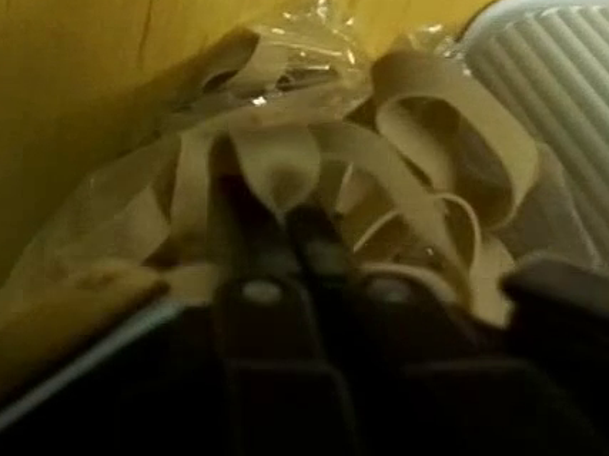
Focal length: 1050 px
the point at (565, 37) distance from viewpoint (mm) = 328
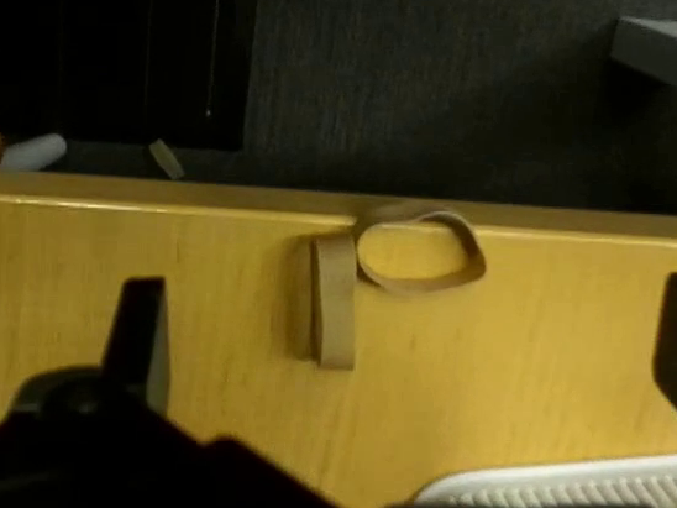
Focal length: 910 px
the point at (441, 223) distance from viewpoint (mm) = 344
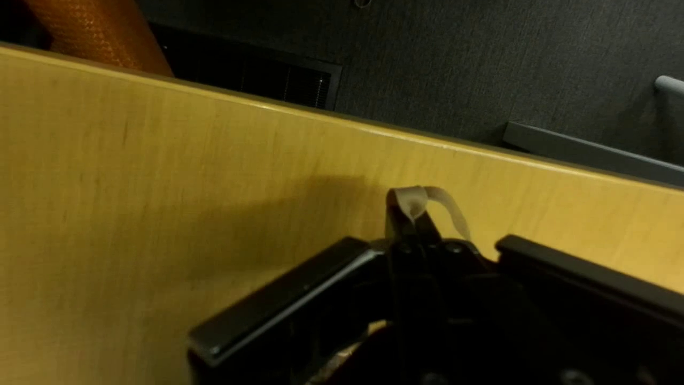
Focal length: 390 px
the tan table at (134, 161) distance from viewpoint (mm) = 199
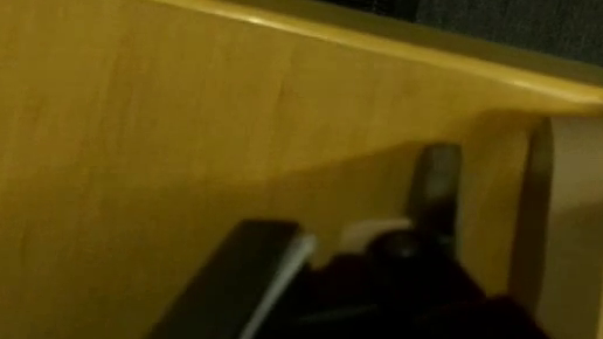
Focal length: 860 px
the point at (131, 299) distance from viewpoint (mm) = 185
